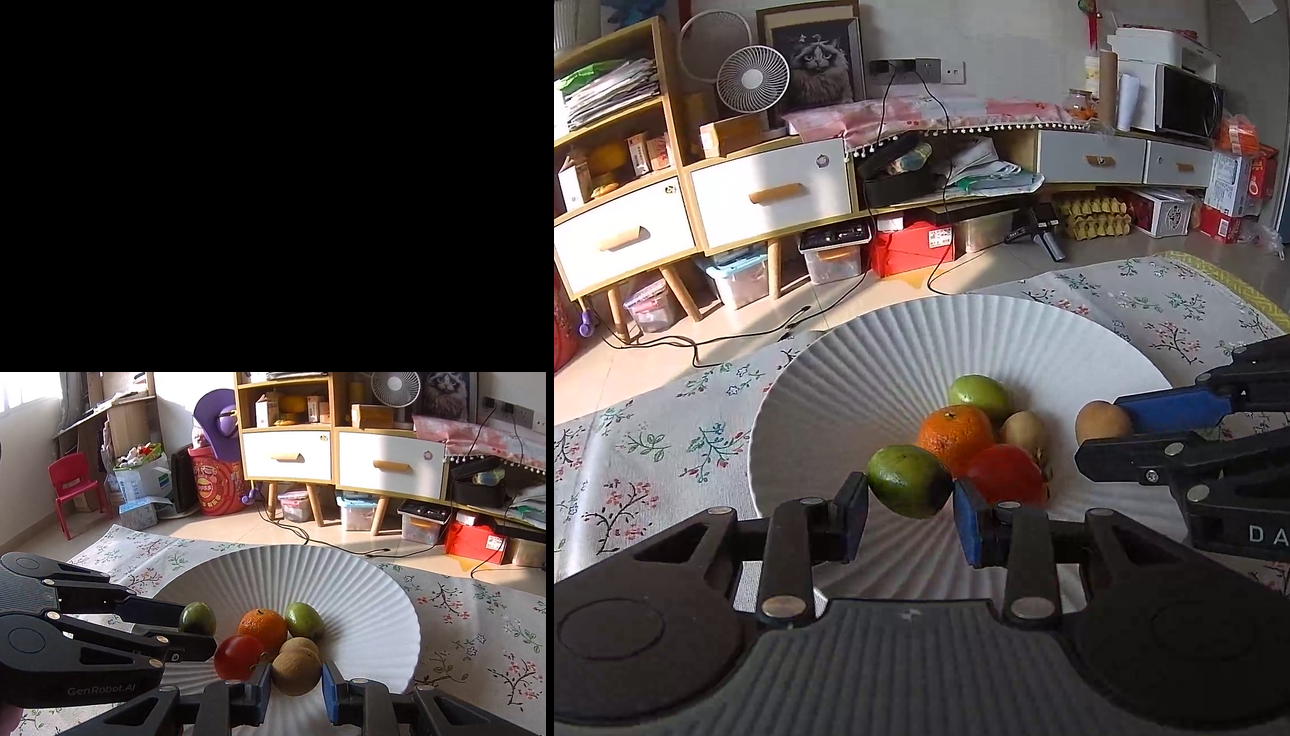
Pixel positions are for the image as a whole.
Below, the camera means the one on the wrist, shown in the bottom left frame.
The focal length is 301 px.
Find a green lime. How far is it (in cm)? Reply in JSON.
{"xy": [196, 618], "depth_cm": 18.7}
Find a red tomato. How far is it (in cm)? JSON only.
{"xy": [237, 656], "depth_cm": 18.3}
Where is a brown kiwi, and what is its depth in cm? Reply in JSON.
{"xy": [296, 676], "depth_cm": 14.0}
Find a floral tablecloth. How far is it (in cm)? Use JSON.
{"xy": [520, 639], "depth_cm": 21.0}
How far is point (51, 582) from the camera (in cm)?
13.3
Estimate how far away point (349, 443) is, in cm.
89.1
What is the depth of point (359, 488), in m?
0.978
